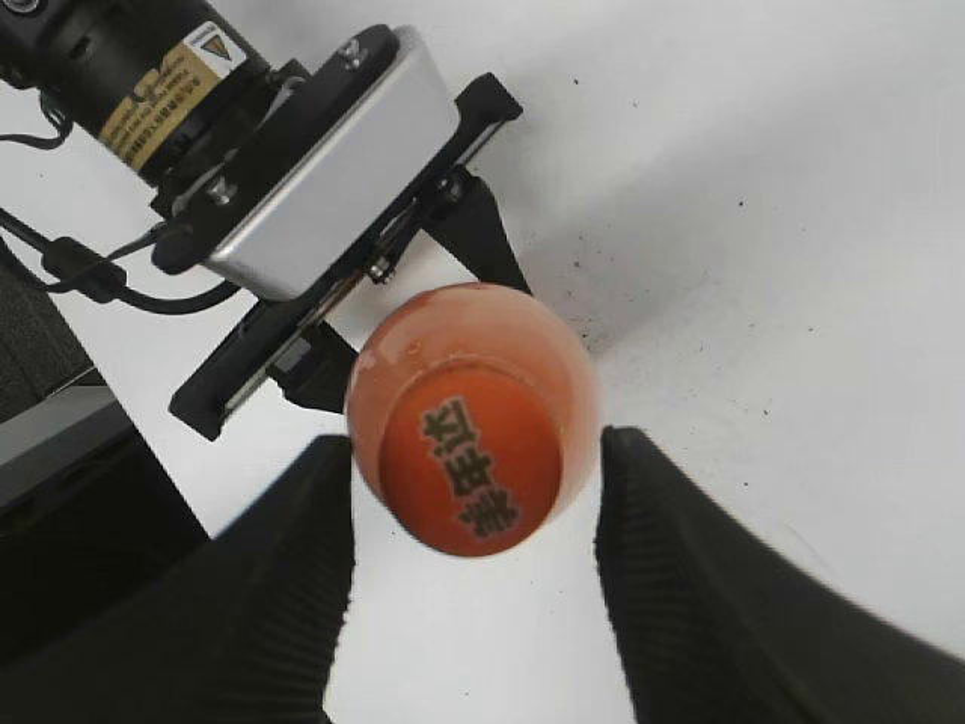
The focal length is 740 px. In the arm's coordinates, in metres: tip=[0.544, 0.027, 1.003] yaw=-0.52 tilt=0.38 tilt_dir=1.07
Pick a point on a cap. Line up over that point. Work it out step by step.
Cap: pixel (471, 466)
Spot straight below the gripper: (478, 490)
Gap right in the picture ≈ -0.001 m
Gap up in the picture ≈ 0.005 m
Picture right, in the arm's axes = (cos(yaw), sin(yaw)) = (cos(-0.52), sin(-0.52)) = (0.868, -0.497)
Picture up, in the arm's axes = (-sin(yaw), cos(yaw)) = (0.497, 0.868)
Move = gap right × picture right + gap up × picture up = -0.001 × (0.868, -0.497) + 0.005 × (0.497, 0.868) = (0.002, 0.005) m
Target = tip + move = (0.544, 0.027) + (0.002, 0.005) = (0.546, 0.032) m
Length of the move = √(0.002² + 0.005²) = 0.005 m
Lined up to begin with (within 0.02 m)? 0.005 < 0.02, so yes
